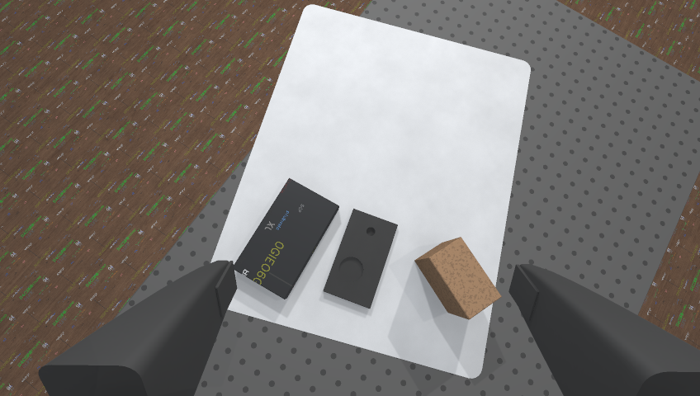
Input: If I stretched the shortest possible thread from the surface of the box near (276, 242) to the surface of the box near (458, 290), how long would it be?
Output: 11.0 centimeters
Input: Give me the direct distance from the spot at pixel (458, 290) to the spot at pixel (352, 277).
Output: 11.9 centimeters
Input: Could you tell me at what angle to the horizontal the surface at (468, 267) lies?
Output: 0°
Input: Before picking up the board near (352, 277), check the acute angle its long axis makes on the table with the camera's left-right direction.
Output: 70°
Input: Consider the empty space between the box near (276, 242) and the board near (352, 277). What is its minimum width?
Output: 1.7 centimeters
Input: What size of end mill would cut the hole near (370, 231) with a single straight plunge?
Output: 1.1 centimeters
